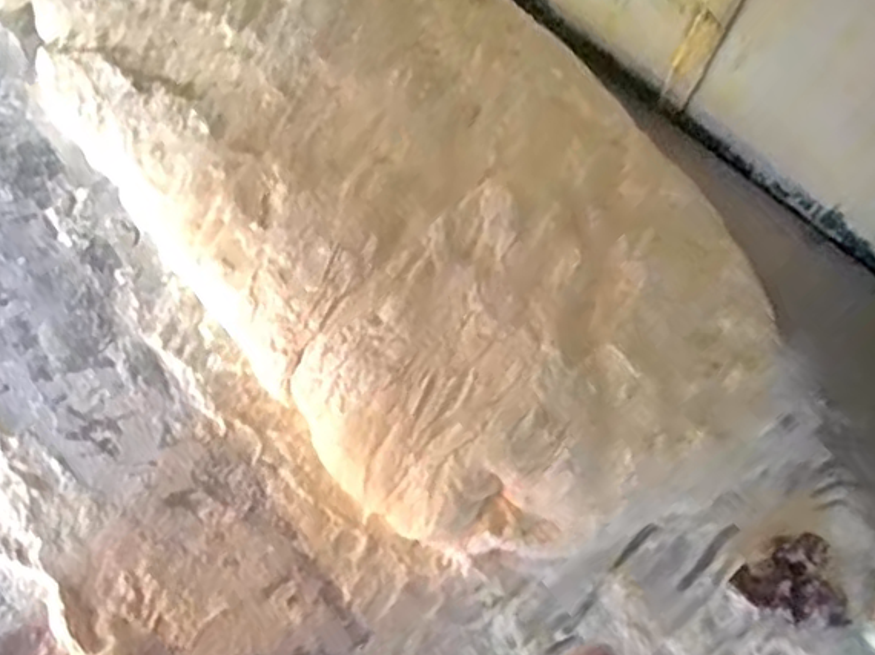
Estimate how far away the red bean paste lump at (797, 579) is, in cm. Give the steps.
Edge pixels: (729, 583), (840, 583)
Real size ~ 8.4 cm
Apparent size = 840 - 729 = 111 px
Focal length ~ 870 px
Depth = focal length * real size / apparent size = 870 * 8.4 / 111 = 65.8 cm
